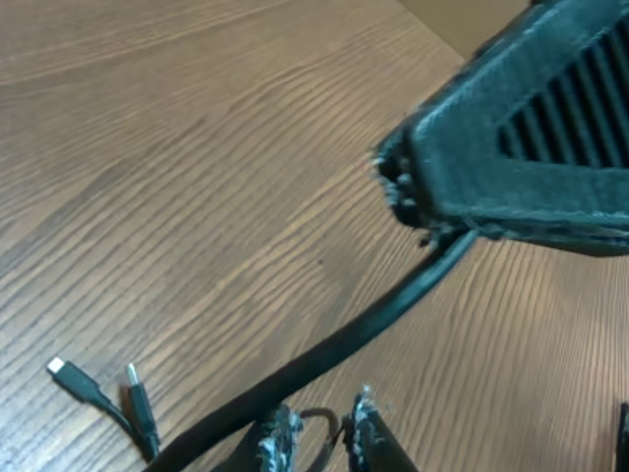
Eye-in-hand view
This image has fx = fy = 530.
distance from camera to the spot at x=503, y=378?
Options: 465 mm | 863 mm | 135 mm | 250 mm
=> 465 mm
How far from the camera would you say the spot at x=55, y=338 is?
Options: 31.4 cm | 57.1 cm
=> 31.4 cm
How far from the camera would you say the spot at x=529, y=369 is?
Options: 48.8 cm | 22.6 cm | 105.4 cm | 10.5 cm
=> 48.8 cm
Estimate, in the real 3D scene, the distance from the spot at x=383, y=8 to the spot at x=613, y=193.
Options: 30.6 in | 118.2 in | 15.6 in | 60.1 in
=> 30.6 in
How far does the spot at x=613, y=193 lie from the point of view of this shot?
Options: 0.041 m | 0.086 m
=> 0.086 m
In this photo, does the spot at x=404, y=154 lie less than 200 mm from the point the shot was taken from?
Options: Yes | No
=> Yes
